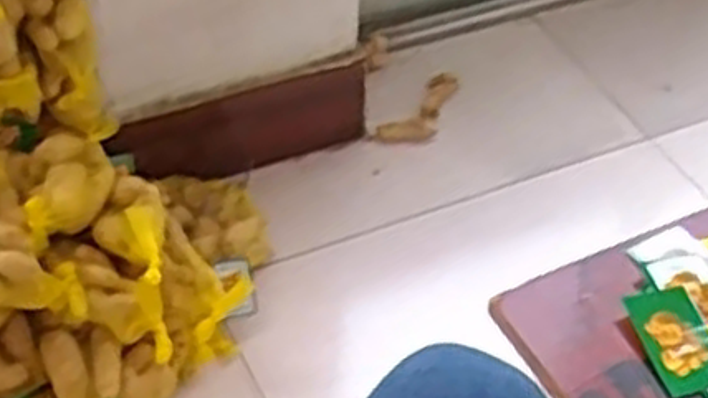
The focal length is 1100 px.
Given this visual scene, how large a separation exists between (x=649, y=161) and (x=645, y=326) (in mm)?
870

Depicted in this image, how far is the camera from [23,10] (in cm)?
104.6

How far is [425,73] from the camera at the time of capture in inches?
56.37

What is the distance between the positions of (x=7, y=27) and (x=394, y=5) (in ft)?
2.030

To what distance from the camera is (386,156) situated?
1.343m

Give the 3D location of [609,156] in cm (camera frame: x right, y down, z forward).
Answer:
(32.6, -5.5, 139.1)

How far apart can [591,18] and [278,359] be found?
29.44 inches

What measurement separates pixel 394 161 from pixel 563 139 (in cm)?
22.5

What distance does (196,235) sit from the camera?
1.160 metres

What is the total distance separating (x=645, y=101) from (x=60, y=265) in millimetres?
836

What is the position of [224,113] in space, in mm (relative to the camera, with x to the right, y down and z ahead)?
(-146, -97, 1241)

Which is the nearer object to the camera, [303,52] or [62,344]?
[62,344]

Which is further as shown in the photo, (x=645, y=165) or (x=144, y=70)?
(x=645, y=165)

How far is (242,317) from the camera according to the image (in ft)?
3.754

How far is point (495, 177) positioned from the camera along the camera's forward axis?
4.377ft

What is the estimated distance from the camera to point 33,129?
1.082 metres

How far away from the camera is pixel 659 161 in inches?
55.51

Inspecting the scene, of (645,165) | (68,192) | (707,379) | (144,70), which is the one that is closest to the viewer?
(707,379)

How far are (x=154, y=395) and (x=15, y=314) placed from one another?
148mm

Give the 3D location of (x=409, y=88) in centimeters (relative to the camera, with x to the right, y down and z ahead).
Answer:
(7.1, -14.2, 140.3)

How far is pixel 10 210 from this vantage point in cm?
101.6

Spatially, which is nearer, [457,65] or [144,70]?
[144,70]

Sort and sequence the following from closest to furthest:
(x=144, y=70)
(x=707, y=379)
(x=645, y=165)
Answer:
(x=707, y=379) → (x=144, y=70) → (x=645, y=165)
